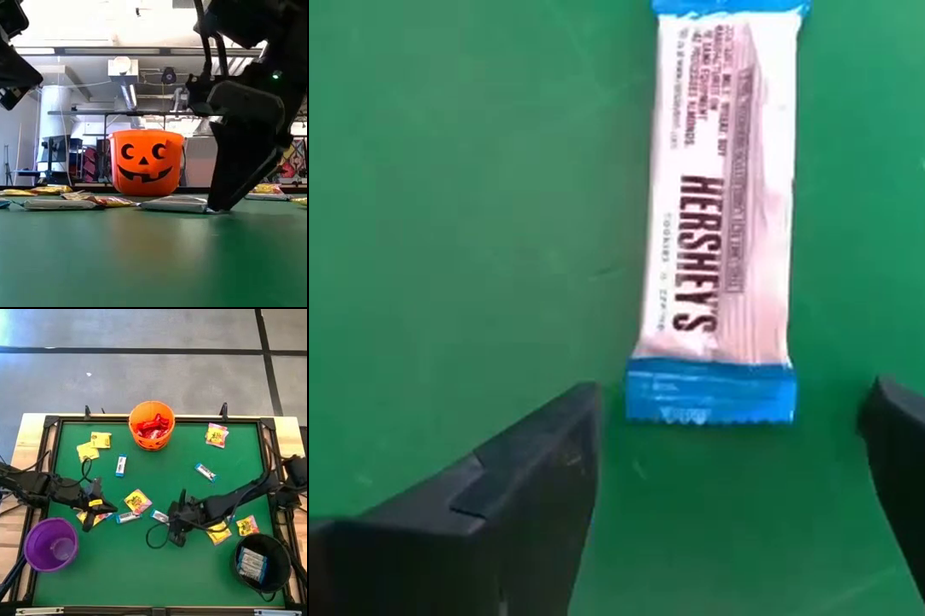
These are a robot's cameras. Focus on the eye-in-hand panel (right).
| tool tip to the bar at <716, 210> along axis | 1 centimeter |
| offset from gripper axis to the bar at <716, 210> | 0 centimeters left; 4 centimeters up |
